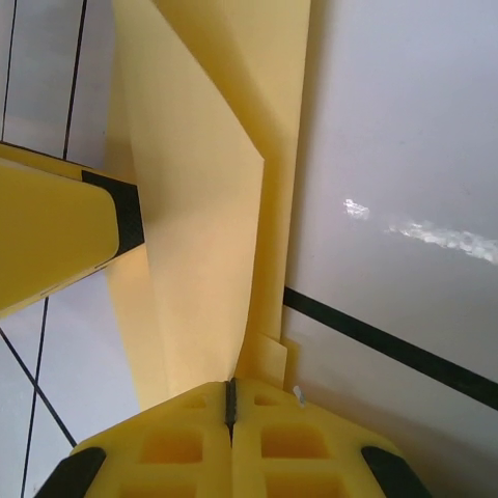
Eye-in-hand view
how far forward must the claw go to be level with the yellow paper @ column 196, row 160 The forward offset of the yellow paper @ column 196, row 160 from the gripper's fingertips along the approach axis is 35mm.
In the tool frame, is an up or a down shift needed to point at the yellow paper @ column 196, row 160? In the tool frame, pointing straight at the yellow paper @ column 196, row 160 requires the gripper to move up.
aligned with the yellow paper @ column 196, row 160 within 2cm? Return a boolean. False
